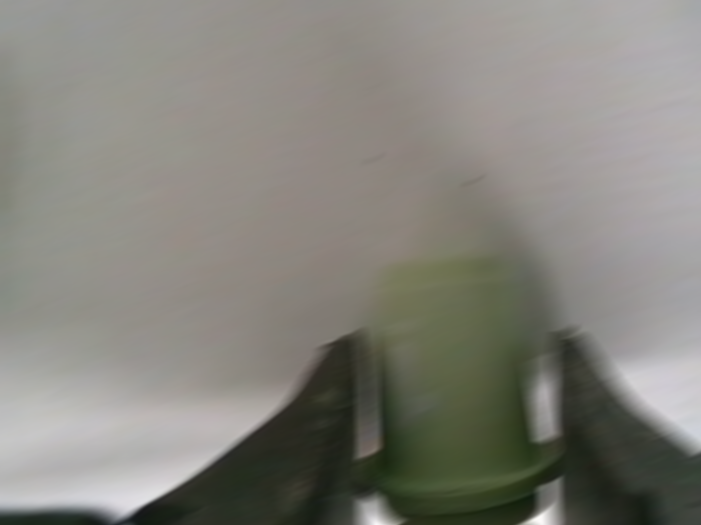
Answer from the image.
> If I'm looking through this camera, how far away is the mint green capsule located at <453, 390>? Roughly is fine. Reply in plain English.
It's about 5 in away.
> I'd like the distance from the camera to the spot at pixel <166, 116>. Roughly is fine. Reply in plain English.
Looks like 6 in.
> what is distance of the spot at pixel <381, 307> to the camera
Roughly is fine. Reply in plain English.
Somewhere near 5 in.
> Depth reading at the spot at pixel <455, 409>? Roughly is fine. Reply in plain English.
It's about 5 in away.
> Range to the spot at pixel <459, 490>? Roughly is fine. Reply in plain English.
The depth is 5 in.
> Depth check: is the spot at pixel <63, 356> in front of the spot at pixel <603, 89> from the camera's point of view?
No
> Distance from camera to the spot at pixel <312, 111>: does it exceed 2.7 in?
Yes
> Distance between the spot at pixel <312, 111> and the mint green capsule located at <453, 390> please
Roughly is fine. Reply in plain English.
Close to 2 in.
